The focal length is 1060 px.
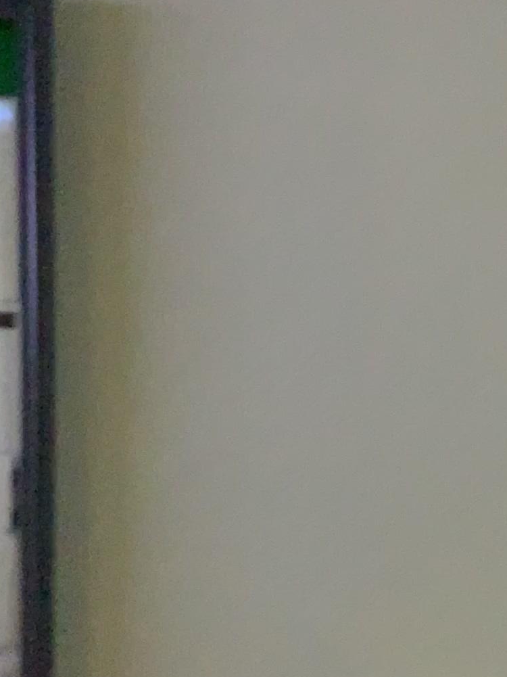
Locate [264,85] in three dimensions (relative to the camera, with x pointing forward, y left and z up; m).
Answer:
(1.73, -0.02, 0.41)

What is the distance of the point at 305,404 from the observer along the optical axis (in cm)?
177

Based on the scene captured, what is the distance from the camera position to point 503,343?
72.7 inches

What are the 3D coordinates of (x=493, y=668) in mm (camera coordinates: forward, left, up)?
(1877, -433, -598)

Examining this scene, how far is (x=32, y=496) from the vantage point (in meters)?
1.67

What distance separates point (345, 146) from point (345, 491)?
581mm

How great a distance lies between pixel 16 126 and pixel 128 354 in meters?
0.39

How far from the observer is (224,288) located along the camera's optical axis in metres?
1.73

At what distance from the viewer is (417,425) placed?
1.82m

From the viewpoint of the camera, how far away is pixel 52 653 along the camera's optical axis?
1.70m

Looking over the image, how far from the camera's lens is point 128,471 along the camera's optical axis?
1.71 m

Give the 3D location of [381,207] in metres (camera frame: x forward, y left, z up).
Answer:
(1.78, -0.22, 0.22)

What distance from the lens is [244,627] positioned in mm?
1773

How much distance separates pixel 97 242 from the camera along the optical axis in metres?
1.69
